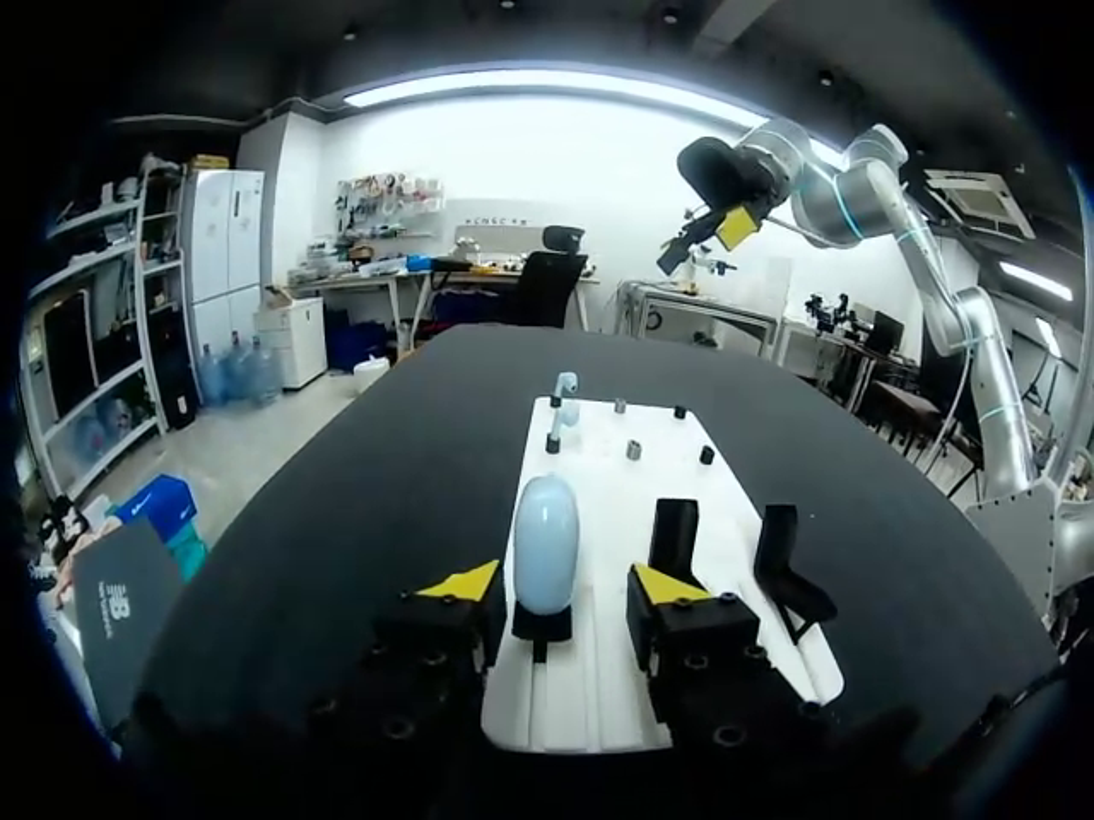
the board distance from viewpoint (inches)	10.0
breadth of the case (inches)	0.9
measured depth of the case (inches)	4.5
